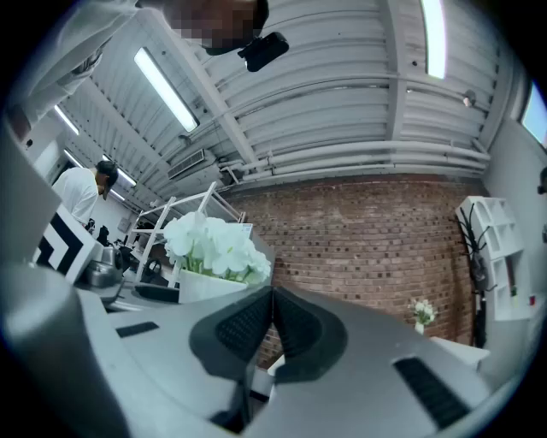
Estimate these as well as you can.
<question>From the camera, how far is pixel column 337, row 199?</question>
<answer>138.5 cm or so.</answer>
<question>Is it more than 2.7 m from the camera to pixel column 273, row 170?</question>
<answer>No</answer>
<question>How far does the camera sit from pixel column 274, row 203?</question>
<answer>171.3 cm from the camera.</answer>
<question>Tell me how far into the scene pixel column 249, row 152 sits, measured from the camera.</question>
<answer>Roughly 171.6 cm.</answer>
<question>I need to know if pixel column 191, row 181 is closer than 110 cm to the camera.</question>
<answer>No</answer>
